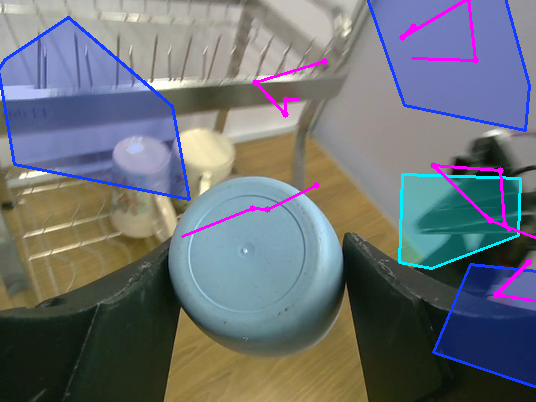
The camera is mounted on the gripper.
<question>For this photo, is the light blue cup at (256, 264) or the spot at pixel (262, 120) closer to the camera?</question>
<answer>the light blue cup at (256, 264)</answer>
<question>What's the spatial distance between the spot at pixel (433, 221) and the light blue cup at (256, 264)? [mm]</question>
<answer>approx. 225mm</answer>
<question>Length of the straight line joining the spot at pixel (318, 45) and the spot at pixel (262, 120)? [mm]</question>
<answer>approx. 472mm</answer>
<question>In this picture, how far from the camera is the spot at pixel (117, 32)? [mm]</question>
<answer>approx. 504mm</answer>
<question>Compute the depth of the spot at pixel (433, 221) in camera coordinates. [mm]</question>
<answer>approx. 280mm</answer>
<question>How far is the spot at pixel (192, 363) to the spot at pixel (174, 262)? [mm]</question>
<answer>approx. 427mm</answer>
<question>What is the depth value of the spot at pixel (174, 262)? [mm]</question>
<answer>approx. 112mm</answer>
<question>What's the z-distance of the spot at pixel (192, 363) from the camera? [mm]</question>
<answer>approx. 473mm</answer>
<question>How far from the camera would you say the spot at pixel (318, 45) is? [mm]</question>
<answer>approx. 414mm</answer>
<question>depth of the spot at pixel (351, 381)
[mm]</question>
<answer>approx. 528mm</answer>
